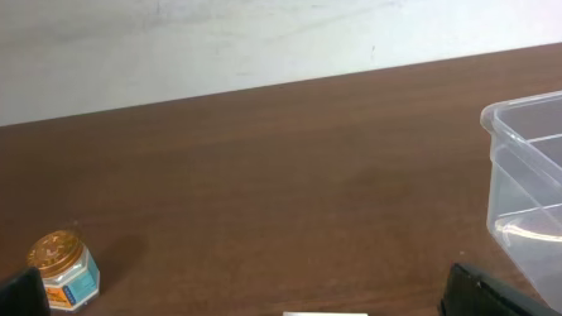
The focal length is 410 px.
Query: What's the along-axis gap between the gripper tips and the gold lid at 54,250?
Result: 15.9 cm
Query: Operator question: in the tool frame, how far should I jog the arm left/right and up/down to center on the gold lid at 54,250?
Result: left 14.0 cm and down 12.8 cm
